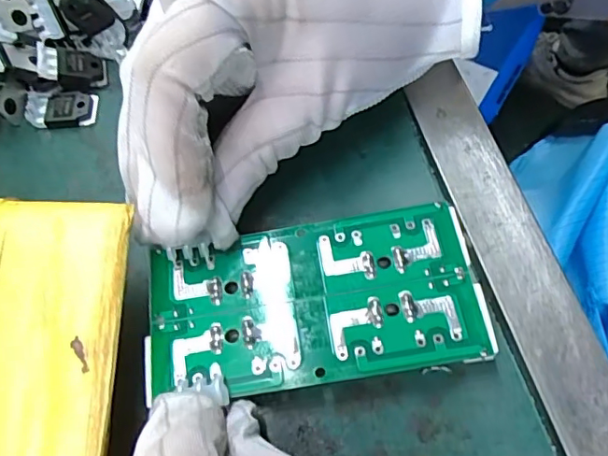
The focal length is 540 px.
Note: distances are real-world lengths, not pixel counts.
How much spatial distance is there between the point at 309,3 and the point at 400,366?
0.11 m

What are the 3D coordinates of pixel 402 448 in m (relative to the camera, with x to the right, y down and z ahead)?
(0.030, 0.067, 0.164)

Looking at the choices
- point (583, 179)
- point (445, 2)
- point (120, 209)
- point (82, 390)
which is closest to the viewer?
point (82, 390)

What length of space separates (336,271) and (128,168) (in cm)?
7.5

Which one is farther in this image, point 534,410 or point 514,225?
point 514,225

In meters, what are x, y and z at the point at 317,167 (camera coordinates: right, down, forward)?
(0.005, -0.023, 0.208)

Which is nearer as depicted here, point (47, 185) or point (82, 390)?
point (82, 390)

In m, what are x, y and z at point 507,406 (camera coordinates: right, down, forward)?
(0.063, 0.056, 0.168)

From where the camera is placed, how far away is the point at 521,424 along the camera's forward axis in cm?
16.6

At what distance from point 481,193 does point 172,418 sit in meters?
0.13

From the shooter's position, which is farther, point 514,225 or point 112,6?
point 112,6

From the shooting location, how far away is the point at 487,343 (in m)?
0.16

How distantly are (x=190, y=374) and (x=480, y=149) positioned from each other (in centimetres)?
13.1

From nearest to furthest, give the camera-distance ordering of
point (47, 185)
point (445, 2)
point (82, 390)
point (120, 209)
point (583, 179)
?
1. point (82, 390)
2. point (120, 209)
3. point (445, 2)
4. point (47, 185)
5. point (583, 179)

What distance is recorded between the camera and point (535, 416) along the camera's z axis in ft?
0.54

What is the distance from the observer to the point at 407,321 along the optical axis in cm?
16.7

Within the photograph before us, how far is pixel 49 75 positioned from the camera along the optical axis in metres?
0.22

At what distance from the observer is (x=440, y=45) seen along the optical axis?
189 mm

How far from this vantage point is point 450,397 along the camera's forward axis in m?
0.17

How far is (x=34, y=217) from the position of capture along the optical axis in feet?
0.53

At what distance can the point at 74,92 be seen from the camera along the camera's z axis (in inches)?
9.01

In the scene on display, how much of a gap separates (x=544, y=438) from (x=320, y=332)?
74 mm

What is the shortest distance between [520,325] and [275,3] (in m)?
0.12
